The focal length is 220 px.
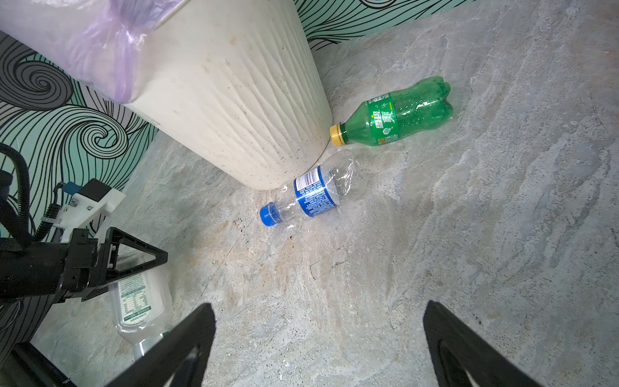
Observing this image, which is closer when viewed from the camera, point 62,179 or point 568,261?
point 568,261

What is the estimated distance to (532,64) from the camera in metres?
0.294

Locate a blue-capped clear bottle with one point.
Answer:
[315,196]

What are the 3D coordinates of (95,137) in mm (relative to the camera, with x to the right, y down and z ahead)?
(-616, -136, 601)

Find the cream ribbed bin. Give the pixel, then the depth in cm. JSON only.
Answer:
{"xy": [234, 100], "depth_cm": 23.1}

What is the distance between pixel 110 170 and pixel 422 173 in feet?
2.665

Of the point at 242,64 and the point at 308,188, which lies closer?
the point at 242,64

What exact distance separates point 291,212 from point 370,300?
0.137 meters

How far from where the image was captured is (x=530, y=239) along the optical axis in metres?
0.214

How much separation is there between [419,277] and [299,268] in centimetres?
14.7

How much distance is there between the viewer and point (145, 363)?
0.206ft

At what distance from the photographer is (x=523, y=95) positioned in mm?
280

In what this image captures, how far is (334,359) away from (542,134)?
333mm

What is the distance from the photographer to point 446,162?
0.281 metres

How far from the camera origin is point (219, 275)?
344 mm

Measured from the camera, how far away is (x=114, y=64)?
170mm

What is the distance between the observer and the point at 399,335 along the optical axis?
221 millimetres

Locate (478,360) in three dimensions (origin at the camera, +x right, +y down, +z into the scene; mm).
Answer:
(46, 46, 63)

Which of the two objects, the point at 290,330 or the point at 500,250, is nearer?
the point at 500,250

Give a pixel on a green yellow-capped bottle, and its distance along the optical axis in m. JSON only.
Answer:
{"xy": [395, 117], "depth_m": 0.281}
